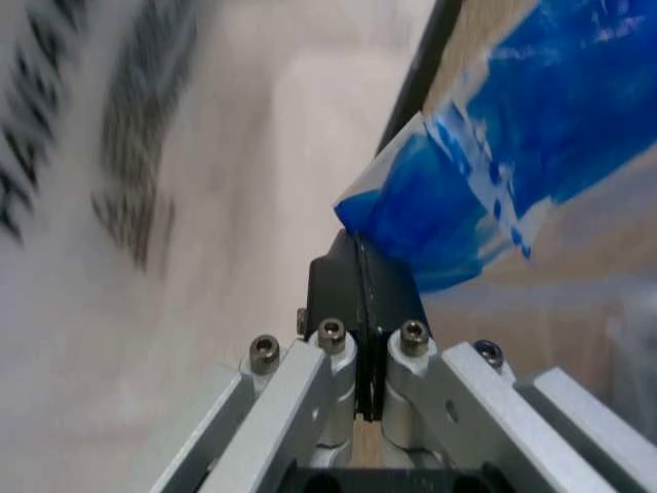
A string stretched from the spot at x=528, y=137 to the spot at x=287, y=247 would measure 24cm.
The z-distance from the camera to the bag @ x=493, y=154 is 12cm.
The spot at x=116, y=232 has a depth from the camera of 16cm.
